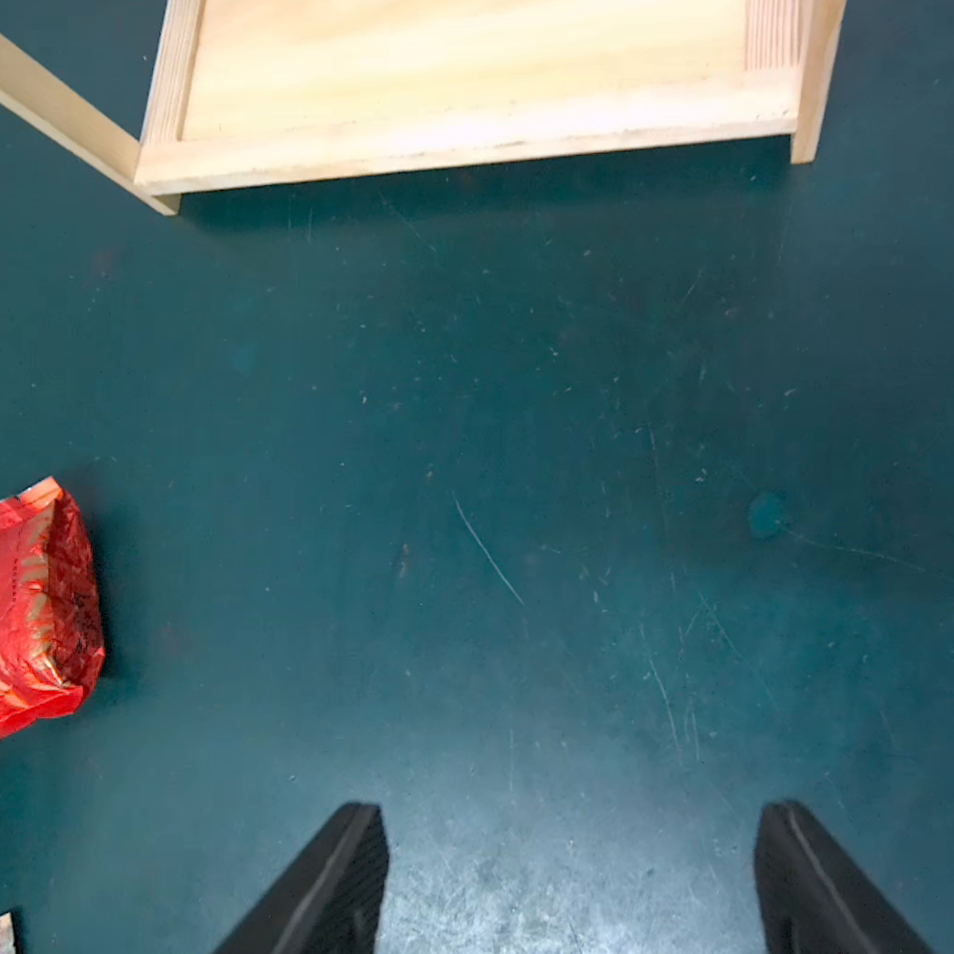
1. If the gripper visits the red sachet seen at <26, 582> and then comes home, is the homeward part of the trip rightward as seen from the wrist camera?
Yes
2. With pixel x growing to the right, is the red sachet seen at <26, 582>'s x-coordinate smaller or larger than the gripper's in the camera image?
Smaller
